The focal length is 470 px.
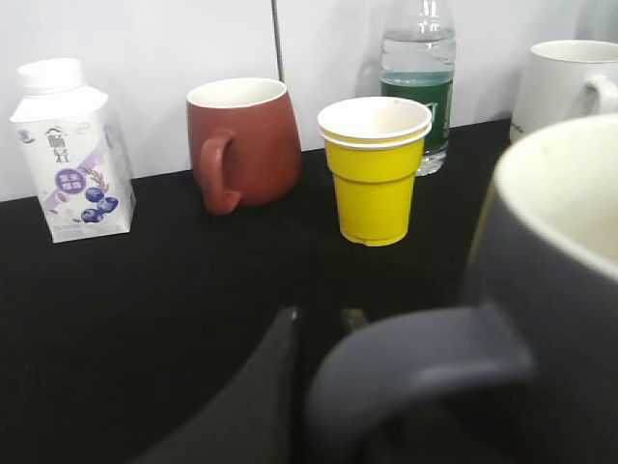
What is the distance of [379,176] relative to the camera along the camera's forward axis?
288 millimetres

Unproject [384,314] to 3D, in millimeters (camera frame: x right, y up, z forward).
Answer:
(41, -54, 259)

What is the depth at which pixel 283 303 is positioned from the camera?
27.4cm

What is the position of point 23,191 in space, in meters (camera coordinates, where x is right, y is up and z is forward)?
(-0.246, 0.021, 0.414)

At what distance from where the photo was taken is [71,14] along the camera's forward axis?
0.367 m

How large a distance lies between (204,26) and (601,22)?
1.296 feet

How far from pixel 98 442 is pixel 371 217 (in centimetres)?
19.1

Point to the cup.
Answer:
(565, 291)

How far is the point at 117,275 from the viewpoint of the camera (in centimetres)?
30.9

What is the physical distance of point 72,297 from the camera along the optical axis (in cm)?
29.2

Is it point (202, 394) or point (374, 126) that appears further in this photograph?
point (374, 126)

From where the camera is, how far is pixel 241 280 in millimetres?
294

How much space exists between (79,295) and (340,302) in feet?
0.526

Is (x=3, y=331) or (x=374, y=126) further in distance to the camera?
(x=374, y=126)

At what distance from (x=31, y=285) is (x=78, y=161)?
0.282ft

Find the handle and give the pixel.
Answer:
(416, 367)

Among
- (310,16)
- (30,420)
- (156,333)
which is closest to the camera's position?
(30,420)

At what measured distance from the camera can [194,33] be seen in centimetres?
39.5

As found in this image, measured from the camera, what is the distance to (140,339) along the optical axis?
25.6 centimetres
